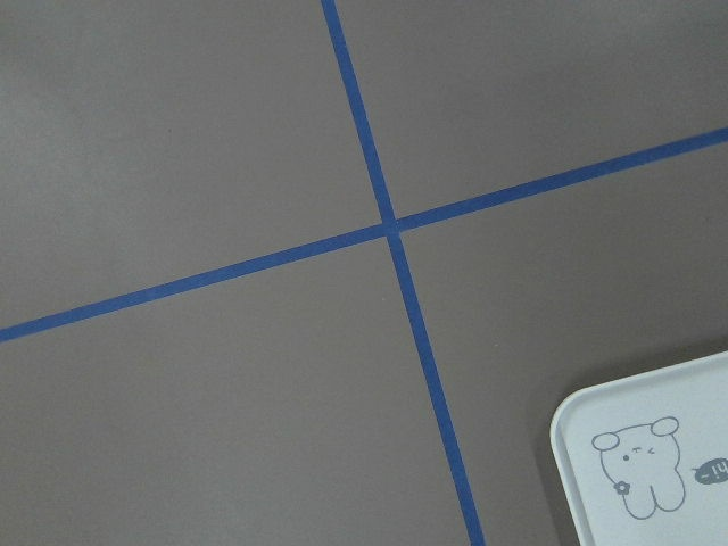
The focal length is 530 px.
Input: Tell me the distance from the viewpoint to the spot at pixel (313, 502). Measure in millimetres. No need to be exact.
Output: The depth is 385 mm.
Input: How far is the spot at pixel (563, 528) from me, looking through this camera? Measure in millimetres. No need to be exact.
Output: The spot at pixel (563, 528) sits about 368 mm away.
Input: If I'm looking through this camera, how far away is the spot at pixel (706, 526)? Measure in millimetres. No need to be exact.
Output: Its depth is about 357 mm.
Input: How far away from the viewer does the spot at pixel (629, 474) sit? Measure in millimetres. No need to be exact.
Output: Around 363 mm.
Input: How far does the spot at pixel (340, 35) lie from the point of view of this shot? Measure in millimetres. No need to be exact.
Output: Close to 398 mm.
